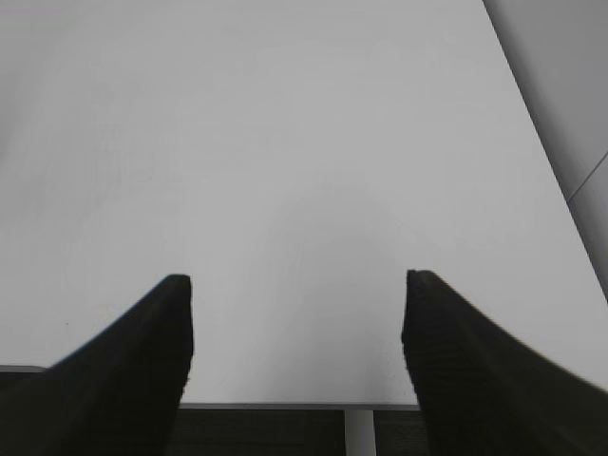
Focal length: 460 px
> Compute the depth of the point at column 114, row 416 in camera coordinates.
7.2 cm.
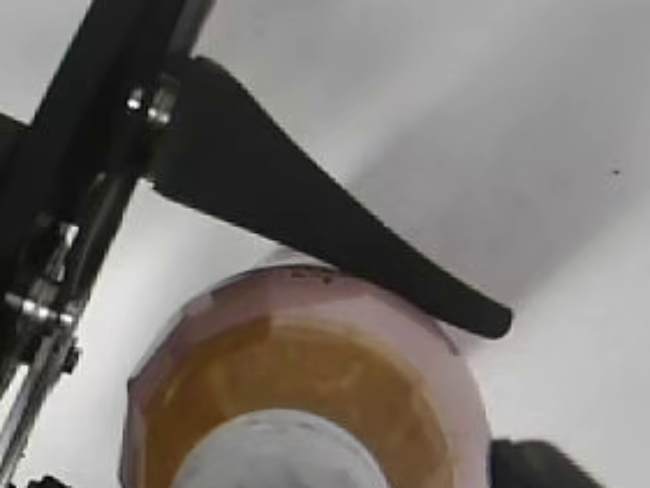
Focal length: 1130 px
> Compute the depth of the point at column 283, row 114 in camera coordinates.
35.7 cm.
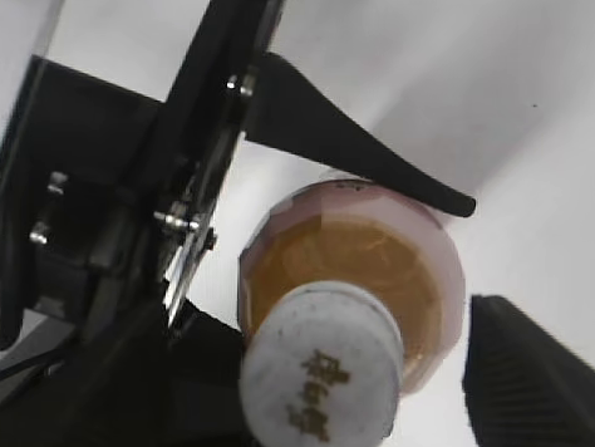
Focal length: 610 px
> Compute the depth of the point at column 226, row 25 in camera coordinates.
17.2 cm.
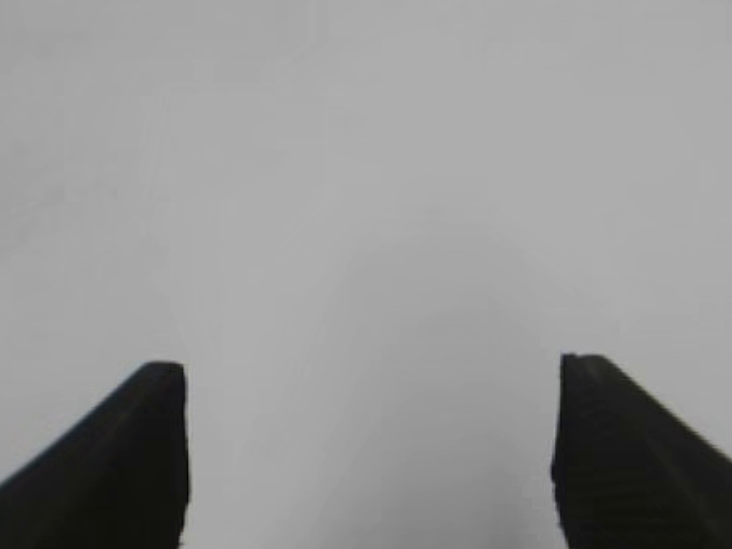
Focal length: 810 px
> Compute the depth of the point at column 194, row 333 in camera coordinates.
40.0 cm.
